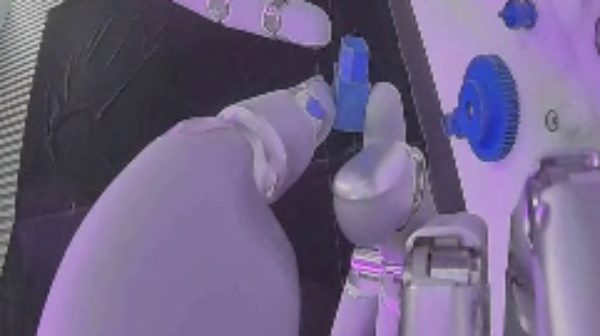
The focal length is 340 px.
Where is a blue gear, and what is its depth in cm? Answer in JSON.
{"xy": [486, 108], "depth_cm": 19.9}
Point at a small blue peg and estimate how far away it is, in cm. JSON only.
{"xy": [519, 16], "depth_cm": 15.7}
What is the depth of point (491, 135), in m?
0.201
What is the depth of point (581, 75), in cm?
12.7
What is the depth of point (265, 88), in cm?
89.9
